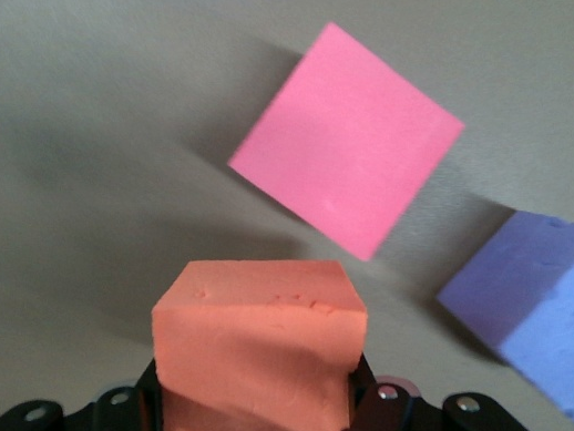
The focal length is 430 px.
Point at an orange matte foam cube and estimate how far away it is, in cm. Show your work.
Position in the image: (259, 339)
Endpoints: (156, 359), (358, 359)
Size in pixels = 358 - 156 = 202 px
Real size: about 5.8 cm
Depth = focal length * real size / size in pixels = 430 * 5.8 / 202 = 12.3 cm
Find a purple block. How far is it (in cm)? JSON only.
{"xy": [550, 293], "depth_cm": 15.5}
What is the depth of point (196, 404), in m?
0.124
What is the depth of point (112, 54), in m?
0.198
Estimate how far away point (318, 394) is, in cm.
12.6
